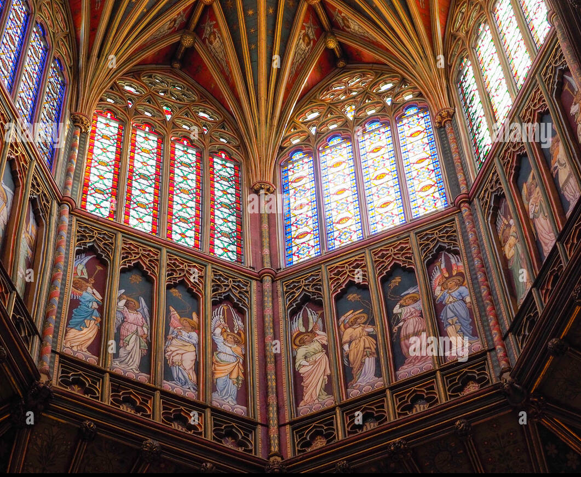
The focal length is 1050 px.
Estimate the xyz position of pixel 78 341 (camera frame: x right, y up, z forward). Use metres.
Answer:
(-3.74, -1.82, 18.50)

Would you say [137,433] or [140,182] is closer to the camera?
[137,433]

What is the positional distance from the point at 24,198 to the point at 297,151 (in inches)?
336

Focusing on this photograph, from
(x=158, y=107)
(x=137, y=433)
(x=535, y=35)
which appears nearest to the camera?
(x=137, y=433)

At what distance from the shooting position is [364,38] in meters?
26.7

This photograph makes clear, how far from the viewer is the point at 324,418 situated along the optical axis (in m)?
19.0

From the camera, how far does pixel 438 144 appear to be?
23.5 m

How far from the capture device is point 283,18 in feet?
86.9

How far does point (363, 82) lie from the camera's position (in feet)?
87.4

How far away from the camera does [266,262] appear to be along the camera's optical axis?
885 inches

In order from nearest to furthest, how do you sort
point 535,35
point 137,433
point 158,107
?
point 137,433 → point 535,35 → point 158,107

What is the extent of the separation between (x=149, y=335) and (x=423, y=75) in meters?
9.66

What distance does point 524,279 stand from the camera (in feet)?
60.0

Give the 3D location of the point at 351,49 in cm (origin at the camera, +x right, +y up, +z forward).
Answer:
(157, 488, 2714)

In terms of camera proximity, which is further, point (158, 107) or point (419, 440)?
point (158, 107)

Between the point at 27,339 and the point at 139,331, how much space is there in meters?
2.70

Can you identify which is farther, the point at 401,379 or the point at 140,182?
the point at 140,182

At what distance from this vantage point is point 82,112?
23282 millimetres

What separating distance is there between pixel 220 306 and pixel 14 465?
619cm

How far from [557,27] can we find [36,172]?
1000cm

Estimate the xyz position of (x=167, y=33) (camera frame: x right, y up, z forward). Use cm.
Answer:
(-311, 519, 2667)

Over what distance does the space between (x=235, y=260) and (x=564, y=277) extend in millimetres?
8481

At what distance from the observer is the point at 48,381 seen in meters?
16.7
